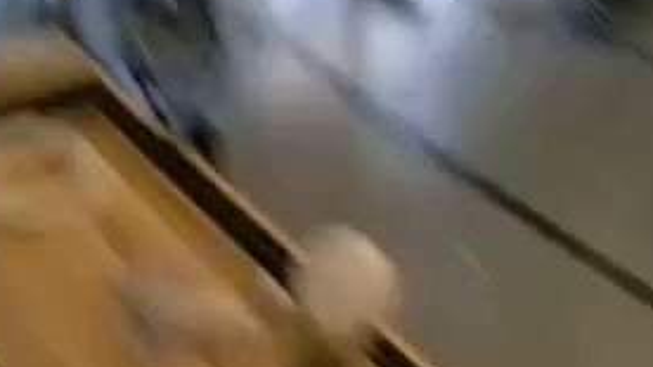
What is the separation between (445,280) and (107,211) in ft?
4.684

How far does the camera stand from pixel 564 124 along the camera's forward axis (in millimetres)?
2717

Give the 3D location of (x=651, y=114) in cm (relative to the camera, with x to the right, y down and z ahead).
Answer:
(111.3, -22.5, 281.8)

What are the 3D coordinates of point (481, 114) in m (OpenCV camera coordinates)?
(0.520, -0.225, 2.738)

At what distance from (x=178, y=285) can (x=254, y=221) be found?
10.0 cm

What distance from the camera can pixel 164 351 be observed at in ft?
1.855

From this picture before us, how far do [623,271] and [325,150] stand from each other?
946 millimetres

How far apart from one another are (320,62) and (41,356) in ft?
8.190

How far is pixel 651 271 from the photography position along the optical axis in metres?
2.112

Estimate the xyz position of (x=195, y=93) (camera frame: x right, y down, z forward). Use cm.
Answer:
(-44.3, -29.4, 257.6)

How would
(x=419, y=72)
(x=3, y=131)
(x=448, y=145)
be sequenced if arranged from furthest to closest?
(x=419, y=72)
(x=448, y=145)
(x=3, y=131)

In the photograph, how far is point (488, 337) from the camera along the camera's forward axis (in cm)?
185.3

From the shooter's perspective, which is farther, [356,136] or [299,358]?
[356,136]

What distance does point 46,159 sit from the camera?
29.84 inches

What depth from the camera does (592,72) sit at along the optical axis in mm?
3053

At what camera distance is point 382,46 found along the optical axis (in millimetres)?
3112

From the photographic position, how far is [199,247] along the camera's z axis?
67.1 centimetres

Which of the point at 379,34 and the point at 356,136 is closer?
the point at 356,136

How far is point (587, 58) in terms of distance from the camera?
3140mm

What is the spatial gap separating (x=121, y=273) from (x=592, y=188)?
2.043 meters

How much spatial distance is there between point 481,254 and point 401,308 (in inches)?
12.87

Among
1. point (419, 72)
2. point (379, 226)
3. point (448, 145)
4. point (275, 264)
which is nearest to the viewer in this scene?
point (275, 264)

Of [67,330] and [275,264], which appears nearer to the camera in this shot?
[67,330]
